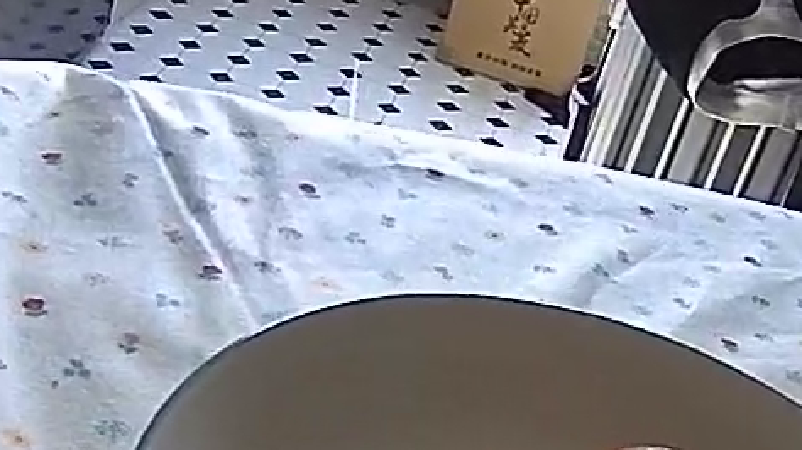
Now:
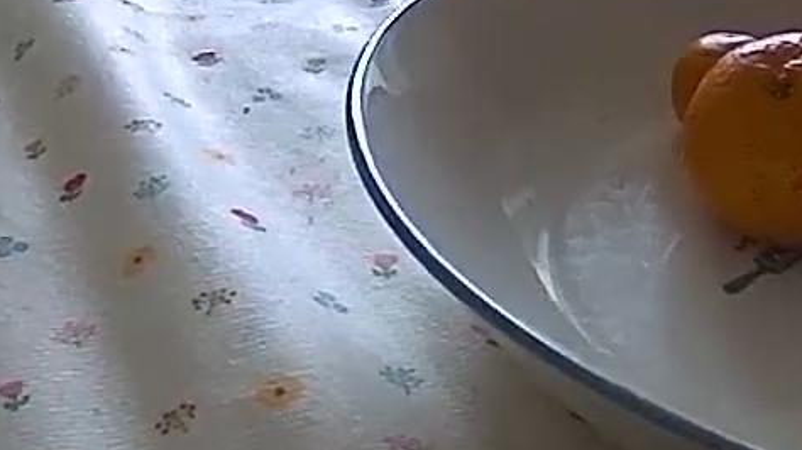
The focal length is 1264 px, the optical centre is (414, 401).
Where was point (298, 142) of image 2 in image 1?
[91, 436]
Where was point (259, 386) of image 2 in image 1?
out of view
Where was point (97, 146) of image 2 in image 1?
out of view
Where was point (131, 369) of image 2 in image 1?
out of view
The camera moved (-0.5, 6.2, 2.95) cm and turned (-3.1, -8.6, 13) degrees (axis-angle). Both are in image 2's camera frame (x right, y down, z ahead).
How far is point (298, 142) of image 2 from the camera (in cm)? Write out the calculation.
Same point in image 1: (91, 436)
Lens distortion: too large to triangulate
Depth: about 27.6 cm
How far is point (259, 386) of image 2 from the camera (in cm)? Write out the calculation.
Same point in image 1: out of view, so can't triangulate
Depth: about 20.5 cm
